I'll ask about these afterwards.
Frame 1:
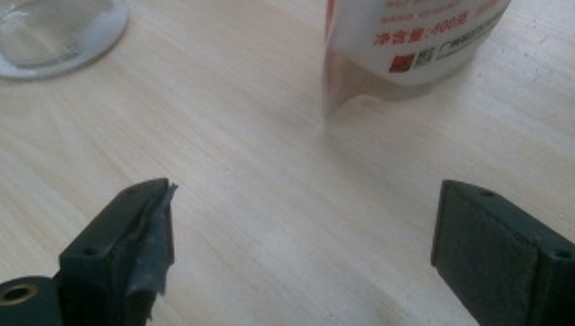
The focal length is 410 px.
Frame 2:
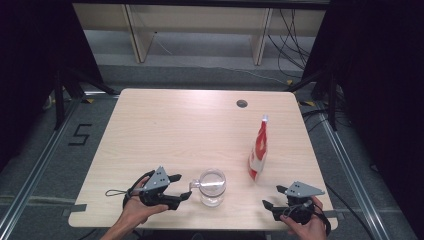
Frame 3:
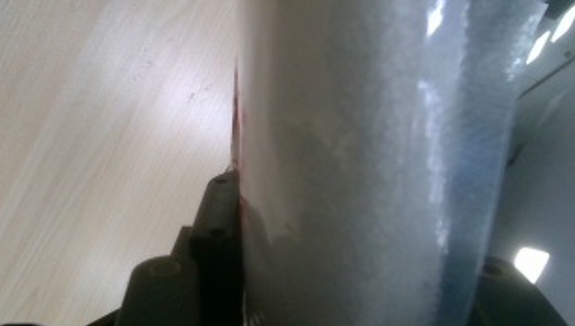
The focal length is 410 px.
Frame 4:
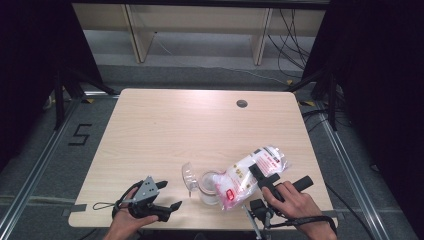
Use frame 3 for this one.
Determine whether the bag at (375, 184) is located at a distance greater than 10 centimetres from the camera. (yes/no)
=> No
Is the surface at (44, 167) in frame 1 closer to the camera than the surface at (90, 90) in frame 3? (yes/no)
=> Yes
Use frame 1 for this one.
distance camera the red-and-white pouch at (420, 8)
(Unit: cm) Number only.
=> 13.6
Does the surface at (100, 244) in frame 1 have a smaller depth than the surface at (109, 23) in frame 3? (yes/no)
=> Yes
